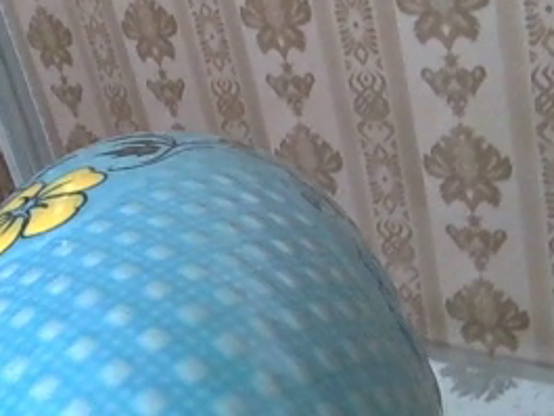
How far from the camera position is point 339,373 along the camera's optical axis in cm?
8.5

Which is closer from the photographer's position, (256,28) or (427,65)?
(427,65)

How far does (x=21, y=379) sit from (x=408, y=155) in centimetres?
62.3

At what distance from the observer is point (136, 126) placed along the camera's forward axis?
2.730 ft

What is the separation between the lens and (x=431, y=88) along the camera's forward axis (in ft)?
2.112

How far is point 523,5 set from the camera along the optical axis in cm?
57.7

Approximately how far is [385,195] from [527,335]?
0.522 feet

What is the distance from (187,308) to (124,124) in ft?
2.548

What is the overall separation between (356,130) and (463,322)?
0.191 m

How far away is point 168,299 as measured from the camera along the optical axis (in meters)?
0.085

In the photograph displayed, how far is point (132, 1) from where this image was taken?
29.64 inches

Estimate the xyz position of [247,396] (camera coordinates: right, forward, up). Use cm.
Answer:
(-0.3, 7.6, -1.7)

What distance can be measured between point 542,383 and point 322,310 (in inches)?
24.38

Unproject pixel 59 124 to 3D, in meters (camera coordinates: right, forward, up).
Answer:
(-0.245, 0.896, 0.094)

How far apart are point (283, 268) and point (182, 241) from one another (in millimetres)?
12

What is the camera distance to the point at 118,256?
0.300 ft

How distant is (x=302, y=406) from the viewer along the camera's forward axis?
7.8 cm

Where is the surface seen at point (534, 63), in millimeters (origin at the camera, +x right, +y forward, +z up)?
(174, 594, 100)

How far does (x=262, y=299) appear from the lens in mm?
89
